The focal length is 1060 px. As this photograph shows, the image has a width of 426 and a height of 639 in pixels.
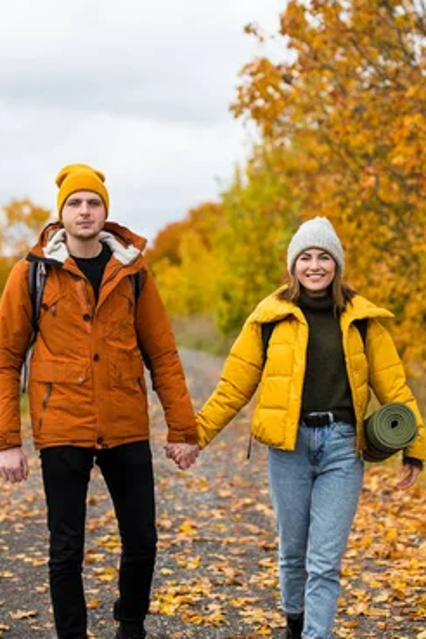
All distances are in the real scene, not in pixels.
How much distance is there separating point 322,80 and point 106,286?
8.83 metres

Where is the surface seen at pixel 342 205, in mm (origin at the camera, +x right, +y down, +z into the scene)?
(1726, -1529, 14162)

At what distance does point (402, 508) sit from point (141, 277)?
5571mm

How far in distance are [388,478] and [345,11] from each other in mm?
5285

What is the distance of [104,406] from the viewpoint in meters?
4.79

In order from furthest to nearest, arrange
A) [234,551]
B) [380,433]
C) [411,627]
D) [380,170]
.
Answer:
[380,170], [234,551], [411,627], [380,433]

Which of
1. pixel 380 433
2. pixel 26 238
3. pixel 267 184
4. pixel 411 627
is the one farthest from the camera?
pixel 26 238

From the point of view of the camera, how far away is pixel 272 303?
5031 millimetres

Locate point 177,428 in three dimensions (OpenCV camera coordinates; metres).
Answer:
(-0.17, 0.52, 5.08)

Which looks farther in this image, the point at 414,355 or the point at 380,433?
the point at 414,355

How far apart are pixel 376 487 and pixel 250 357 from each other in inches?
248

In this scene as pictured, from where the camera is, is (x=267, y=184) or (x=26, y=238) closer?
(x=267, y=184)

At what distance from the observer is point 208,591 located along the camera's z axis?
23.0 feet

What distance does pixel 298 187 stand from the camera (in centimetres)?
1558

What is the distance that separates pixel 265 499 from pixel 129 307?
6.09 metres

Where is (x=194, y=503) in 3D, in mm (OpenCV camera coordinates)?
(-178, 1782, 10405)

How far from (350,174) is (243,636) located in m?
9.17

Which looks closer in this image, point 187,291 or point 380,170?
point 380,170

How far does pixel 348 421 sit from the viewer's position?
4.97 meters

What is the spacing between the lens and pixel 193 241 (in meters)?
55.8

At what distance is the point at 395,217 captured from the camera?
1390cm

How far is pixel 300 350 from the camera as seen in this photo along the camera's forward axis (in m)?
4.89

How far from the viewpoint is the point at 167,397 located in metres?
5.11
